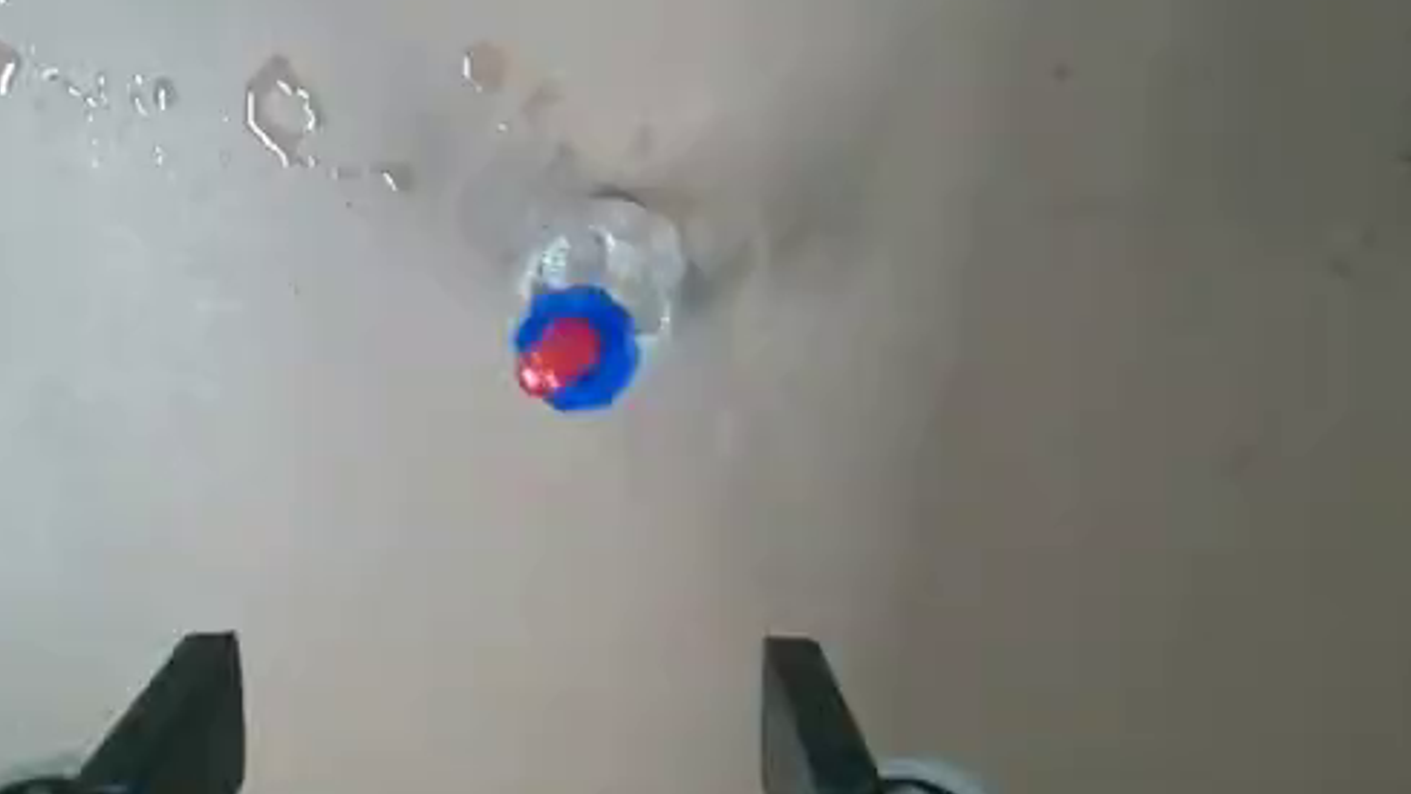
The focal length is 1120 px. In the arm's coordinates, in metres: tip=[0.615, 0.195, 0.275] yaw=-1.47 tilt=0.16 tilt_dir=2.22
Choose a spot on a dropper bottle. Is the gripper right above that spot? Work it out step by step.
Dropper bottle: pixel (587, 324)
Going straight down, the gripper lands at: (621, 355)
Gap right in the picture ≈ -0.009 m
Gap up in the picture ≈ 0.009 m
Picture right, in the arm's axes = (cos(yaw), sin(yaw)) = (cos(-1.47), sin(-1.47)) = (0.101, -0.995)
Picture up, in the arm's axes = (-sin(yaw), cos(yaw)) = (0.995, 0.101)
Move = gap right · picture right + gap up · picture up = -0.009 · (0.101, -0.995) + 0.009 · (0.995, 0.101) = (0.008, 0.010) m
New position = tip + move = (0.615, 0.195) + (0.008, 0.010) = (0.623, 0.205) m
Length of the move = √(0.008² + 0.010²) = 0.013 m
Lined up (within 0.02 m)? 0.013 < 0.02, so yes
